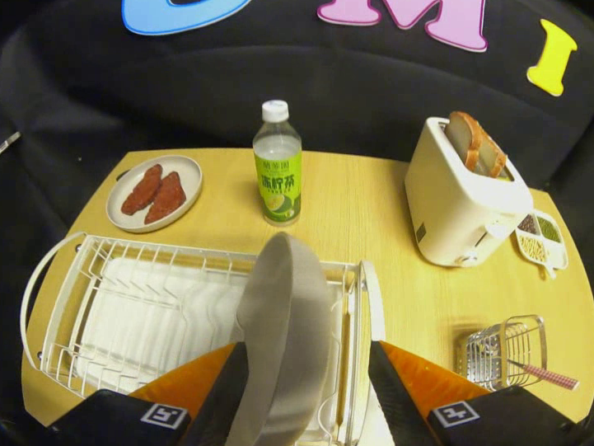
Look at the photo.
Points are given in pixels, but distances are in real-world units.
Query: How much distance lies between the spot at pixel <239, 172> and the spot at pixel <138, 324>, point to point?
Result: Close to 36.2 centimeters.
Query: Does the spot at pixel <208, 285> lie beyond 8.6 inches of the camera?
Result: Yep
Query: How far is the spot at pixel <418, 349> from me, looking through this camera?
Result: The spot at pixel <418, 349> sits about 28.4 centimeters away.
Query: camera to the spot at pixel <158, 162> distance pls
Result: About 52.2 centimeters.
